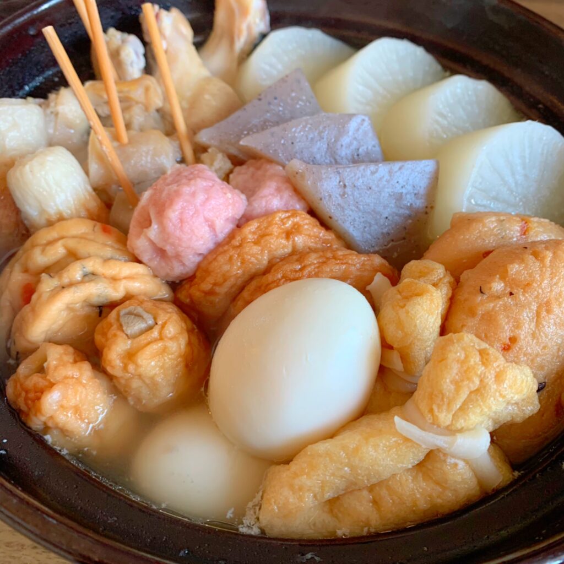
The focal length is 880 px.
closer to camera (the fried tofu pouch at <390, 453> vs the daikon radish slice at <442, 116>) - the fried tofu pouch
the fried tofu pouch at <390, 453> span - 9.2 centimeters
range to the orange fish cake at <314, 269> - 31.5 centimeters
